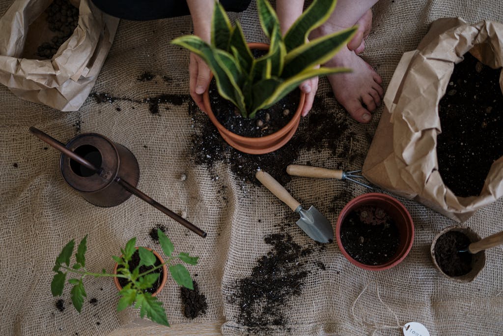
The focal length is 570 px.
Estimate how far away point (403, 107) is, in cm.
92.4
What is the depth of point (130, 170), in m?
1.075
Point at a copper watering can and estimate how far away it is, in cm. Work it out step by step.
Position in the image: (103, 171)
Endpoints: (29, 128), (205, 235)
Span in the image = sqrt((205 - 29)^2 + (235 - 128)^2) = 206 px
Real span ≈ 36.6 cm
Distance from the camera = focal length * real span / span in the image = 570 * 36.6 / 206 = 101.3 cm
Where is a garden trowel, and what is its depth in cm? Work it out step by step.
Position in the image: (306, 216)
Endpoints: (257, 171), (332, 240)
Span in the image = sqrt((332 - 257)^2 + (240 - 171)^2) = 102 px
Real span ≈ 19.0 cm
Distance from the camera = focal length * real span / span in the image = 570 * 19.0 / 102 = 106.2 cm
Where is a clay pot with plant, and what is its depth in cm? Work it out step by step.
Position in the image: (126, 275)
Endpoints: (55, 274), (190, 276)
Span in the image = sqrt((190 - 55)^2 + (276 - 274)^2) = 135 px
Real span ≈ 21.0 cm
Distance from the camera = focal length * real span / span in the image = 570 * 21.0 / 135 = 88.7 cm
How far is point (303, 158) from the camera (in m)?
1.088
